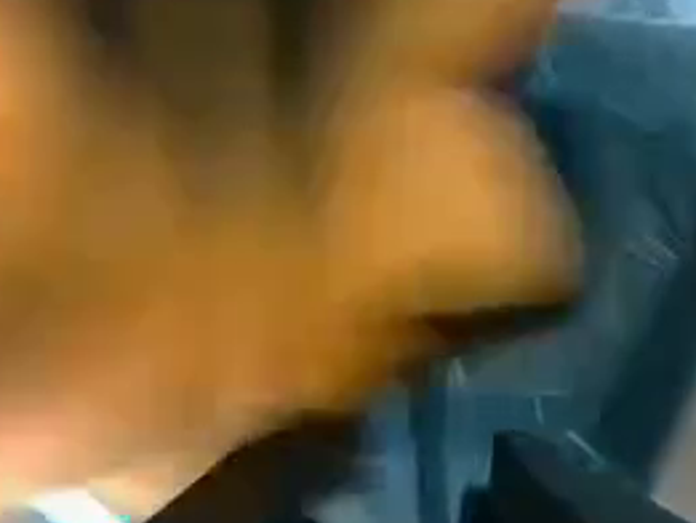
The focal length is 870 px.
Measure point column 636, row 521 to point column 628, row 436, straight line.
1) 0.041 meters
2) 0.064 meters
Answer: 1
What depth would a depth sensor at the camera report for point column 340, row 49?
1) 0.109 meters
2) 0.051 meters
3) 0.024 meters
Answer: 1
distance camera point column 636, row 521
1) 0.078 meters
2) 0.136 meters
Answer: 1
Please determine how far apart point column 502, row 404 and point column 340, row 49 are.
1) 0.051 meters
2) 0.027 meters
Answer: 1
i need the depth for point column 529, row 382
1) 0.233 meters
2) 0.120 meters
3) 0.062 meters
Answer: 2
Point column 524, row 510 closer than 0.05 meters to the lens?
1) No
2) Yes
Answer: 1
